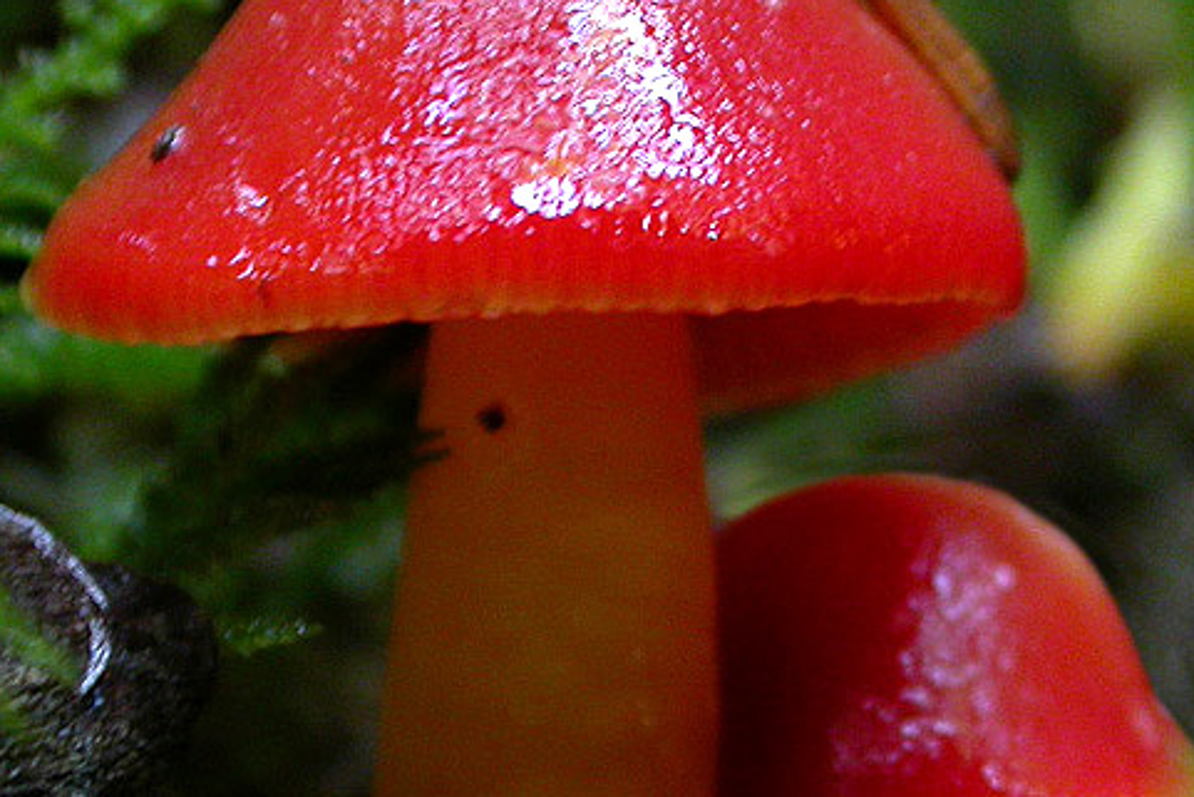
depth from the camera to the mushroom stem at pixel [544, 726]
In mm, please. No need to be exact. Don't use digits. One hundred ten millimetres
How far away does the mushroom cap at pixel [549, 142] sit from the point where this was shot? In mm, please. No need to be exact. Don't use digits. Ninety-four millimetres
